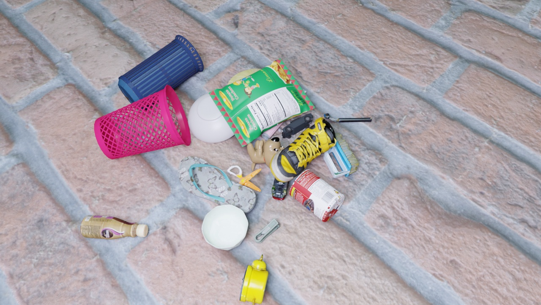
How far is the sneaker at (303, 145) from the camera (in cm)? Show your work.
Edges: (272, 174), (332, 126)
Actual span across the line of sight ≈ 20.1 cm
Span in the image = √((332 − 272)² + (174 − 126)²) = 77 px
Focal length ≈ 390 px
Depth = focal length × actual span ÷ span in the image = 390 × 20.1 ÷ 77 = 101.8 cm
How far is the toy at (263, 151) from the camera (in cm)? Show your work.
Edges: (249, 155), (283, 148)
Actual span across the line of sight ≈ 9.8 cm
Span in the image = √((283 − 249)² + (155 − 148)²) = 35 px
Depth = focal length × actual span ÷ span in the image = 390 × 9.8 ÷ 35 = 109.2 cm
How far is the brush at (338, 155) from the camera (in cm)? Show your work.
Edges: (336, 132), (357, 168)
Actual span across the line of sight ≈ 11.6 cm
Span in the image = √((357 − 336)² + (168 − 132)²) = 42 px
Depth = focal length × actual span ÷ span in the image = 390 × 11.6 ÷ 42 = 107.7 cm
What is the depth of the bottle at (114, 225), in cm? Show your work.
Edges: (80, 225), (148, 230)
Actual span across the line of sight ≈ 17.8 cm
Span in the image = √((148 − 80)² + (230 − 225)²) = 68 px
Depth = focal length × actual span ÷ span in the image = 390 × 17.8 ÷ 68 = 102.1 cm
